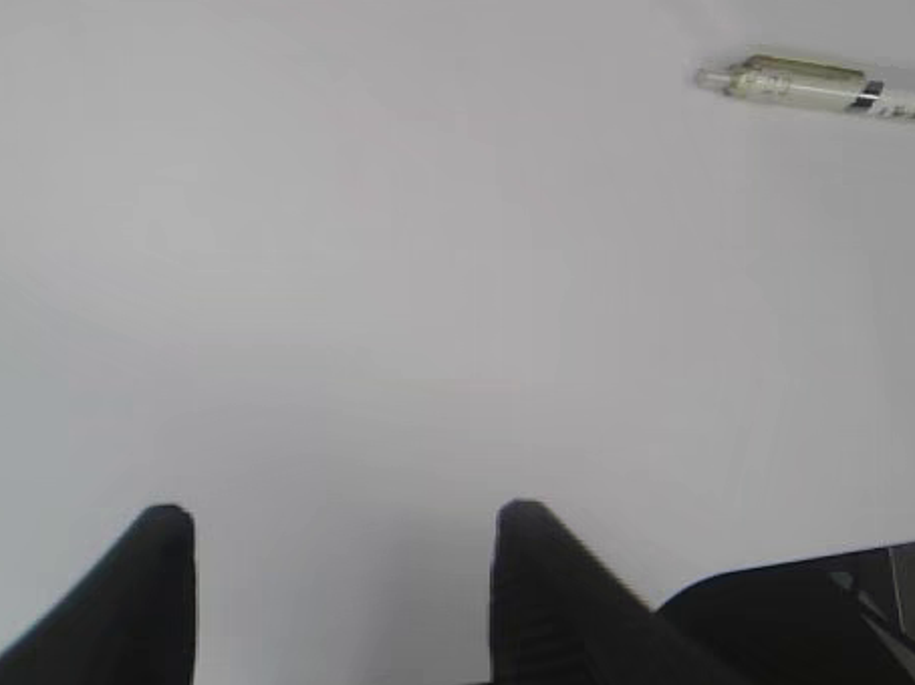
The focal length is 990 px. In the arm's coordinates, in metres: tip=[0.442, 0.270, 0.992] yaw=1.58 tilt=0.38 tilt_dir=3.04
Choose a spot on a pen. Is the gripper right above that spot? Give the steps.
Pen: pixel (766, 79)
Going straight down, the gripper lands at: (307, 408)
Error right in the image: about 0.157 m
Error up in the image: about 0.116 m
Image right, in the arm's axes = (cos(yaw), sin(yaw)) = (cos(1.58), sin(1.58)) = (-0.009, 1.000)
Image up, in the arm's axes = (-sin(yaw), cos(yaw)) = (-1.000, -0.009)
Move = error right * image right + error up * image up = 0.157 * (-0.009, 1.000) + 0.116 * (-1.000, -0.009) = (-0.117, 0.156) m
New position = tip + move = (0.442, 0.270) + (-0.117, 0.156) = (0.325, 0.426) m
Length of the move = sqrt((-0.117)^2 + 0.156^2) = 0.195 m
Lined up (within 0.02 m)? 0.195 >= 0.02, so no
